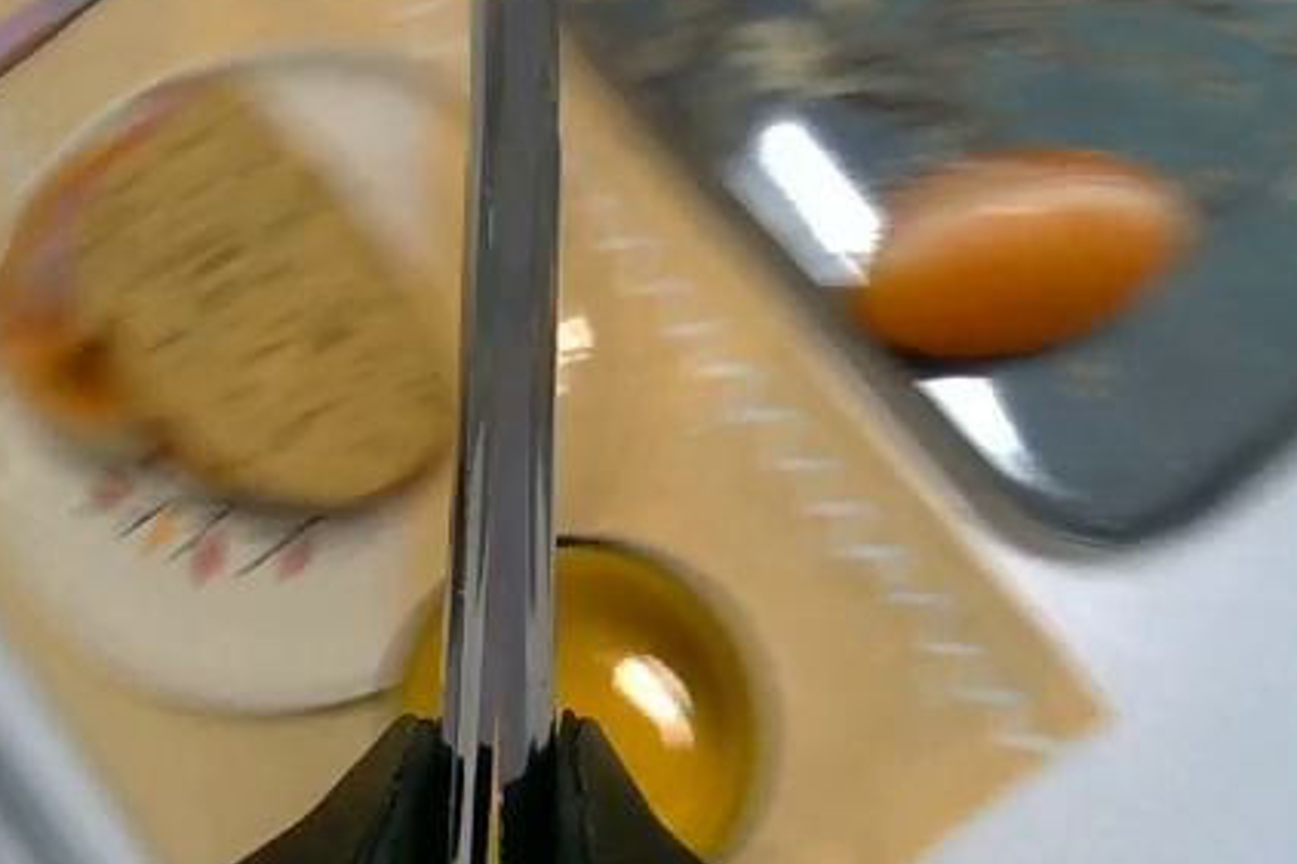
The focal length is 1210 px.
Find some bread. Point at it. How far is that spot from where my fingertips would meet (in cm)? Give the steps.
Where the fingertips would meet: pixel (499, 746), depth ≈ 14.9 cm
Bread: pixel (265, 339), depth ≈ 35.0 cm
Forward = object depth − fingertip depth = 35.0 − 14.9 = 20.1 cm
Right of the fingertips ≈ -7.7 cm
Down from the fingertips ≈ -9.6 cm
Total distance = √(forward² + right² + down²) = √(20.1² + (-7.7)² + (-9.6)²) = 23.6 cm
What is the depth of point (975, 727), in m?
0.339
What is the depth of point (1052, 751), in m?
0.338
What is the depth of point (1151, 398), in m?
0.341
